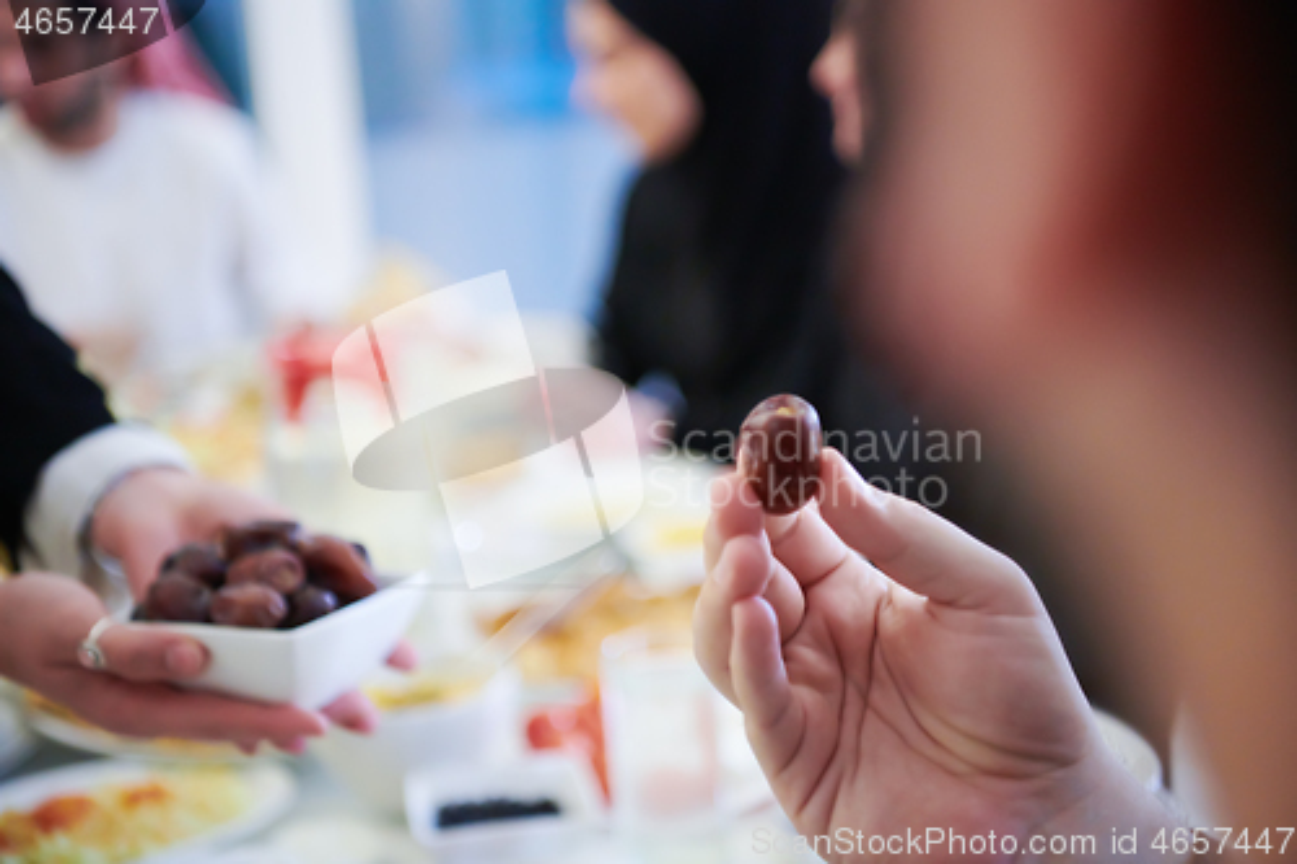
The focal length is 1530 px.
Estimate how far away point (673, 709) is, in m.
0.784
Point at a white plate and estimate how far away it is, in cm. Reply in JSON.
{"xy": [307, 649], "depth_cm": 65.5}
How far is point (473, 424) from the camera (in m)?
0.720
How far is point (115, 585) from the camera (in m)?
0.742
